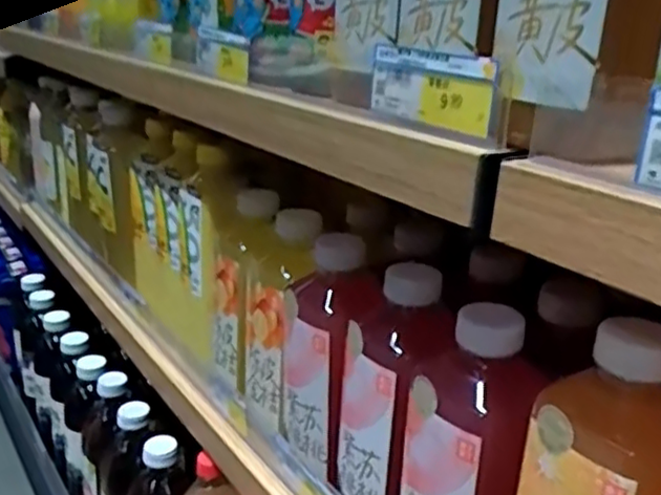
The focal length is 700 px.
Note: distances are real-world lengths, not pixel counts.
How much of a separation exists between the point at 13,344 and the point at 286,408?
34.51 inches

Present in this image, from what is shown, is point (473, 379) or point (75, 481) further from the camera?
point (75, 481)

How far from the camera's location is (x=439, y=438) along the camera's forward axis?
1.378 feet

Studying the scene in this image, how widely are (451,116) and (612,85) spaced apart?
0.089 metres

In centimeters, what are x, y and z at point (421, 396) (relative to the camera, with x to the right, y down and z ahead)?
(5.5, 9.1, 42.4)

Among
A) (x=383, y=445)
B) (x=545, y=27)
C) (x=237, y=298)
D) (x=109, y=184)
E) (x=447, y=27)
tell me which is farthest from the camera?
(x=109, y=184)

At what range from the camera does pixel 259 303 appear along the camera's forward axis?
1.979 feet

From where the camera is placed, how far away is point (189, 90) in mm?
612

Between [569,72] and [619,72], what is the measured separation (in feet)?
0.069

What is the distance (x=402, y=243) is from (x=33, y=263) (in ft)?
3.204

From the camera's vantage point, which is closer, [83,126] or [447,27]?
[447,27]

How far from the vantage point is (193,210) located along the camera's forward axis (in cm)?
71.1

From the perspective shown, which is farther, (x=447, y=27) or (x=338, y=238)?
(x=338, y=238)

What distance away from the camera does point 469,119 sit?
14.18 inches

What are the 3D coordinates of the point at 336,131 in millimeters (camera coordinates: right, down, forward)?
(4, -72, 433)

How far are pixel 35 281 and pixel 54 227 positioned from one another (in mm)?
194

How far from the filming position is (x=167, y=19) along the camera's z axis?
29.49 inches

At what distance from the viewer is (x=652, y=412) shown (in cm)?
33.2

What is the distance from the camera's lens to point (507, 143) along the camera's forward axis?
347 millimetres

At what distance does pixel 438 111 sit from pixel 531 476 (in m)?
0.202

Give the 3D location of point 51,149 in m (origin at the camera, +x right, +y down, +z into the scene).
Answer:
(-0.475, -0.167, 1.190)

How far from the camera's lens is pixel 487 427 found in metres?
0.400

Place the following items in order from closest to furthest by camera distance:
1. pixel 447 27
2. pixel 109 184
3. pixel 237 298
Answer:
pixel 447 27, pixel 237 298, pixel 109 184
